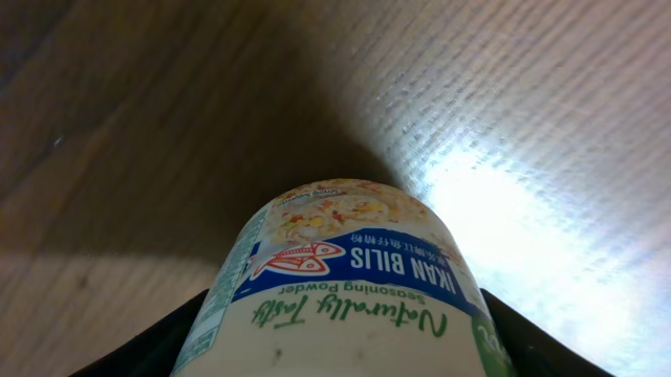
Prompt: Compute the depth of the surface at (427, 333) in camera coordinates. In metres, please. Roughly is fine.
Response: about 0.06 m

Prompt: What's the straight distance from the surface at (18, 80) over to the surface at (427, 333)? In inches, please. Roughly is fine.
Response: about 4 in

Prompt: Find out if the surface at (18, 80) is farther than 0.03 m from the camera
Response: yes

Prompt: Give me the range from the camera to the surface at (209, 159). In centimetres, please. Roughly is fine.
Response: about 10 cm

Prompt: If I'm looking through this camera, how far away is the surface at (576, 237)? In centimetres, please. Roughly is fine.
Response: about 13 cm

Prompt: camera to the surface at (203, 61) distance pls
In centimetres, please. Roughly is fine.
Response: about 9 cm

